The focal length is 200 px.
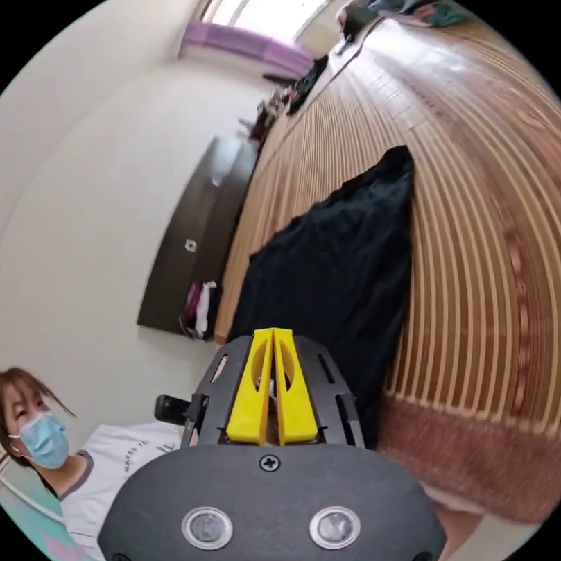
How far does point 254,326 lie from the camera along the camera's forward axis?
898mm

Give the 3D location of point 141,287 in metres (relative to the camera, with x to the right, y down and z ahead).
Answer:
(-1.688, 0.035, 2.033)

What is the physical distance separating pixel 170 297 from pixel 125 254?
0.860 metres

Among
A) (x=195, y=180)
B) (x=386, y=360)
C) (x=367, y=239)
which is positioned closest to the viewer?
(x=386, y=360)

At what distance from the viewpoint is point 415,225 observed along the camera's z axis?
1.114 feet

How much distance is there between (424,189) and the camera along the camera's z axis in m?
0.327

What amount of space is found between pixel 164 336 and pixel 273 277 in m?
1.922

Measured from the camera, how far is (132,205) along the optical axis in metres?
2.159

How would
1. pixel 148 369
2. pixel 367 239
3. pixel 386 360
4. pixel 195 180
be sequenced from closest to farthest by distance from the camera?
1. pixel 386 360
2. pixel 367 239
3. pixel 148 369
4. pixel 195 180

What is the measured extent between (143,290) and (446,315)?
2631 millimetres

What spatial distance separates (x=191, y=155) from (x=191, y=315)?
2.635 meters

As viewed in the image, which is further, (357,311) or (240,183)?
(240,183)

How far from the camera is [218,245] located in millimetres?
2456

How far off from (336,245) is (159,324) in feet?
7.199

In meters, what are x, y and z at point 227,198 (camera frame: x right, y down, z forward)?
(-0.741, -1.189, 2.667)

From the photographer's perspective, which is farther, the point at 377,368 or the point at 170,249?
the point at 170,249

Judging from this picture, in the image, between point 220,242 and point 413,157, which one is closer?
point 413,157

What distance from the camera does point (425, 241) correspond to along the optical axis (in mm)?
314

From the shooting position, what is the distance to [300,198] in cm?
88.1

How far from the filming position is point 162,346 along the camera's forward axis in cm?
200.7

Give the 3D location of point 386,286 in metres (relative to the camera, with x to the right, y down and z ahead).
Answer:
(0.208, 0.007, 0.355)

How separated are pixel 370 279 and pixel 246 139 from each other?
386.2cm

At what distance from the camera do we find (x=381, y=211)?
1.380 feet
